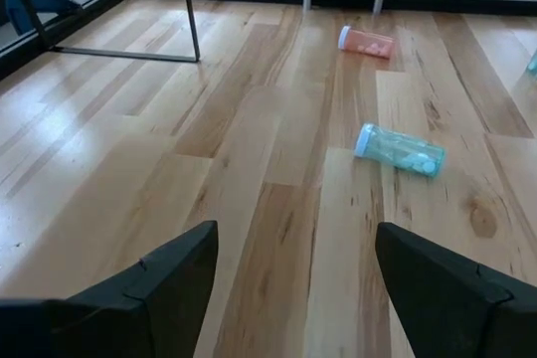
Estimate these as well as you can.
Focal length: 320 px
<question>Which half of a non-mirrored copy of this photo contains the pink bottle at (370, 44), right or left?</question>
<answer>Right.</answer>
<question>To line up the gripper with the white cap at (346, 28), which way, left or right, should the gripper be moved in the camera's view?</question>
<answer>Right.</answer>
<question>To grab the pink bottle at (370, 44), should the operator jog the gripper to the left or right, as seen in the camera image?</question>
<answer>Right.</answer>
